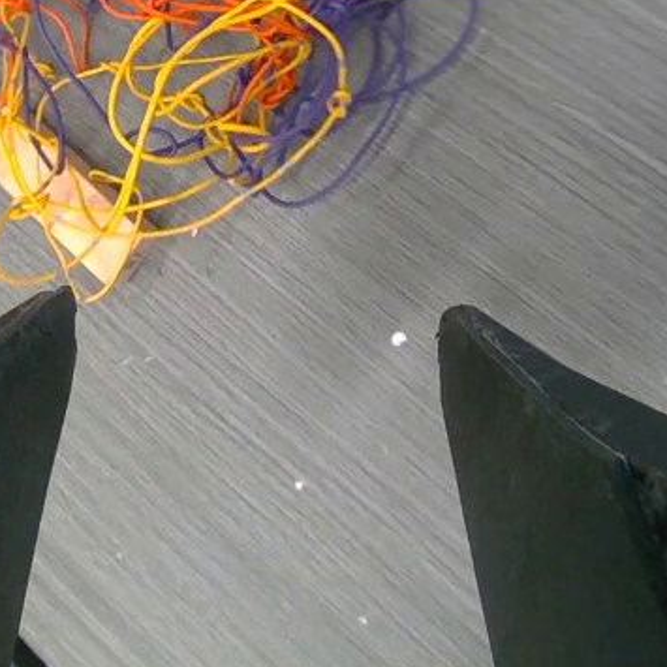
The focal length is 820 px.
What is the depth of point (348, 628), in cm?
27.6
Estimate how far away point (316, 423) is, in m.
0.278
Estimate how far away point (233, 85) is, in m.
0.279
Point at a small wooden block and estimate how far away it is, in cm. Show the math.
Location: (74, 192)
Opposite edges: (0, 132), (128, 260)
Span in the image = sqrt((128 - 0)^2 + (260 - 132)^2) = 181 px
Real span: about 6.8 cm
Distance = focal length * real span / span in the image = 820 * 6.8 / 181 = 30.8 cm
